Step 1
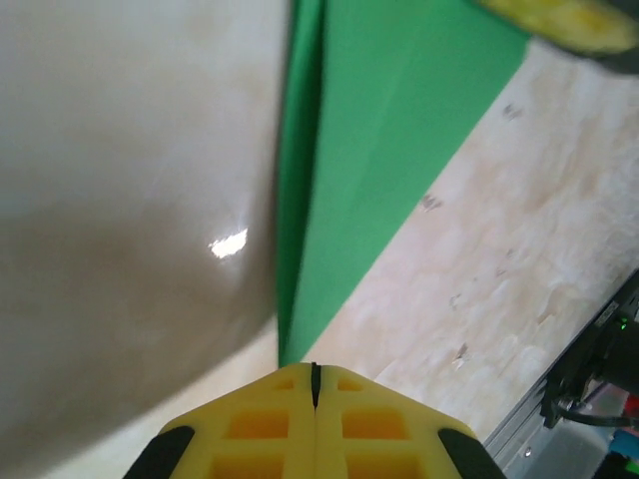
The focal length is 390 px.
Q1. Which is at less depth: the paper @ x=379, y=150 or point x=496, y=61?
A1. the paper @ x=379, y=150

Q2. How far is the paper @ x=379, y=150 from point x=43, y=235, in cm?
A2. approx. 7.4 centimeters

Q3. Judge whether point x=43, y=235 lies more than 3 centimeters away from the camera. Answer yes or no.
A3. yes

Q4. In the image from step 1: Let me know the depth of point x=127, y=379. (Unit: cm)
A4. approx. 8.5 centimeters

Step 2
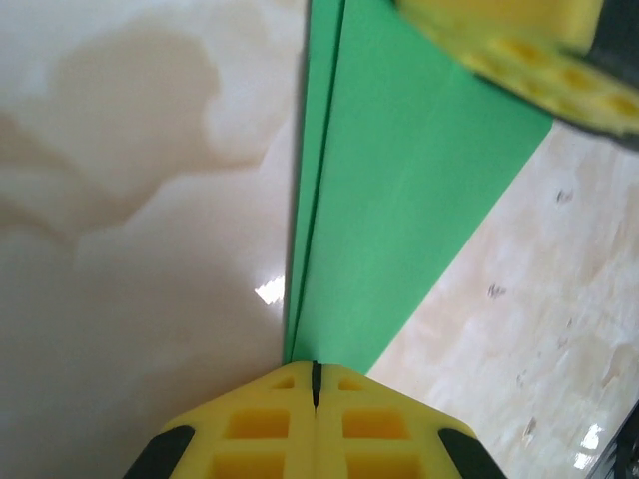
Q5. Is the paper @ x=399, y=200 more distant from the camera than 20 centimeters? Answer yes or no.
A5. no

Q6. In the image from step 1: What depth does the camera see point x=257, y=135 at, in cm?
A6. approx. 8.6 centimeters

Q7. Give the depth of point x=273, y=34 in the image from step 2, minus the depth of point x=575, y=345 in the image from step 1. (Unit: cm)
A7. -25.6 centimeters

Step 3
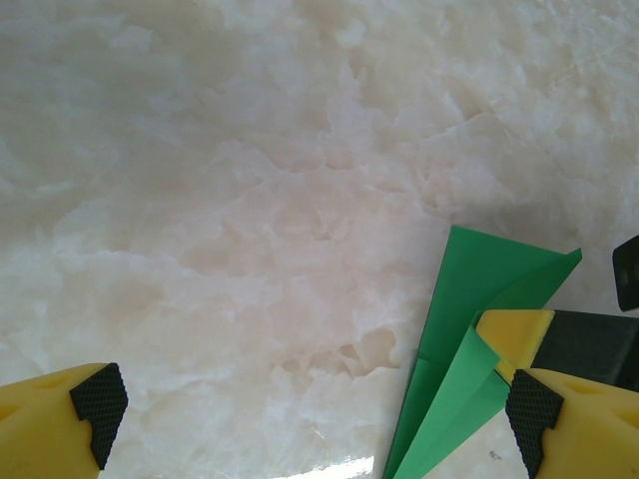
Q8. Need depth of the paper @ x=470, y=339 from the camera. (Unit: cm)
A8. approx. 23.9 centimeters

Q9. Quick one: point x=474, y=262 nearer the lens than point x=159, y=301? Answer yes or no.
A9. no

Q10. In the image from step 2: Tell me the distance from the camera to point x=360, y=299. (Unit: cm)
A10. approx. 10.0 centimeters

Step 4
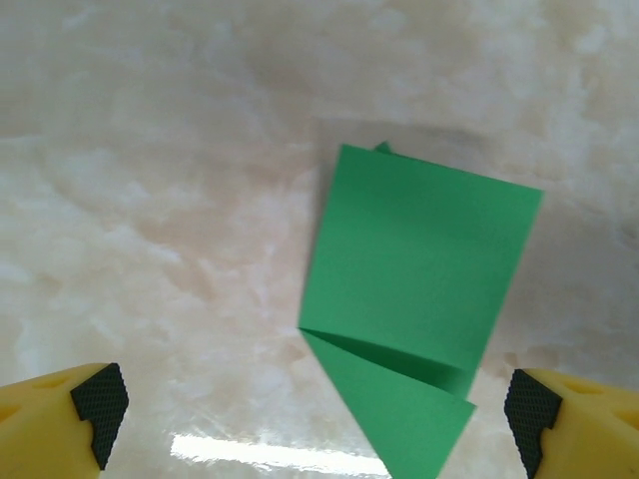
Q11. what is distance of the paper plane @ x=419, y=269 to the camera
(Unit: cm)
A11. approx. 19.3 centimeters

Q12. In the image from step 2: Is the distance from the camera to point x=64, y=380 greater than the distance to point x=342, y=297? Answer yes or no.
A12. no

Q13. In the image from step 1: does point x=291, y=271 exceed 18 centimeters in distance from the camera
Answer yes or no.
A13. no

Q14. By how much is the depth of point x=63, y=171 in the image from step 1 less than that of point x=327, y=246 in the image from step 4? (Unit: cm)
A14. 13.4 centimeters

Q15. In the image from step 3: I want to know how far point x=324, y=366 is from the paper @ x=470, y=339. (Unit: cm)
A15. approx. 9.1 centimeters

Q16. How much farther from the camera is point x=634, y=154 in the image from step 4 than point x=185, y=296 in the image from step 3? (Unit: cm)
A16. 5.0 centimeters

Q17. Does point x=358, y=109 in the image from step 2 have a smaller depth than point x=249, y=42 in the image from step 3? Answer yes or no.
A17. yes

